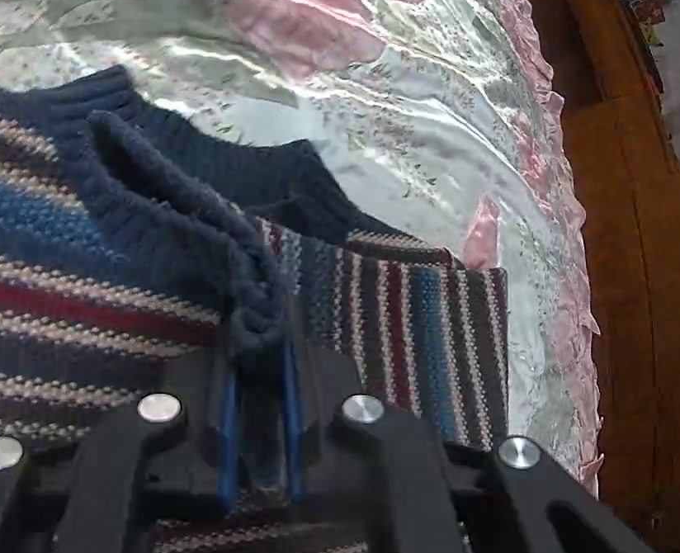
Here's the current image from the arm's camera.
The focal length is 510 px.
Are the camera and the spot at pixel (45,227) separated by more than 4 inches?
yes
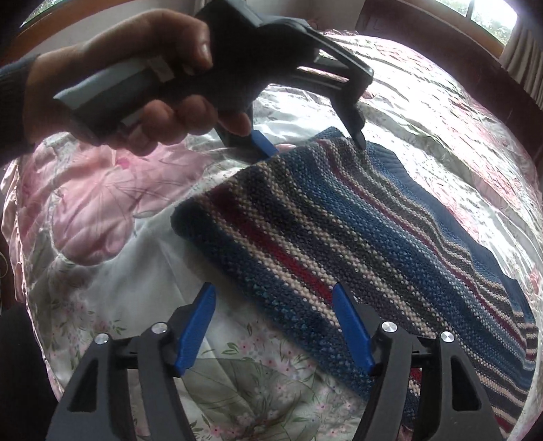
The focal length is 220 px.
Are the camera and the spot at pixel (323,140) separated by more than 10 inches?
no
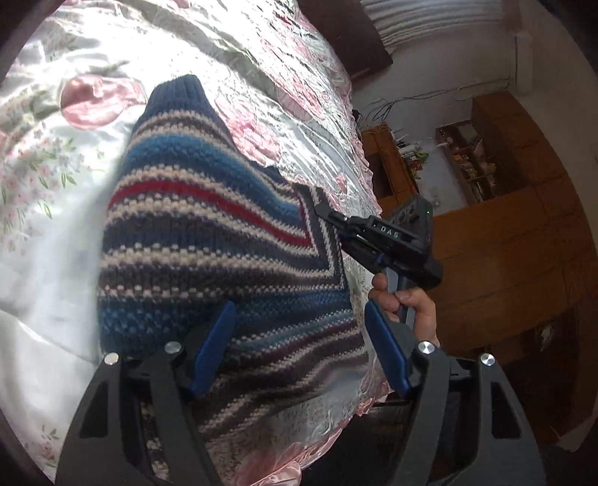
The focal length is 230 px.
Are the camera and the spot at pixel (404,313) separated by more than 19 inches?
no
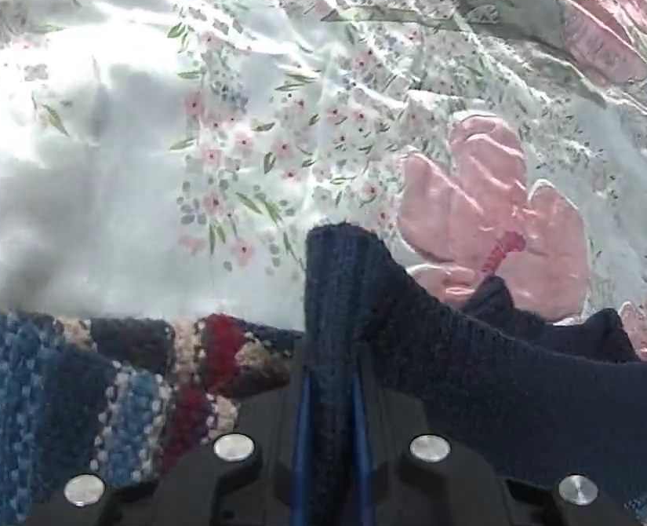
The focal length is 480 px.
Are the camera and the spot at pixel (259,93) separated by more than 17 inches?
no
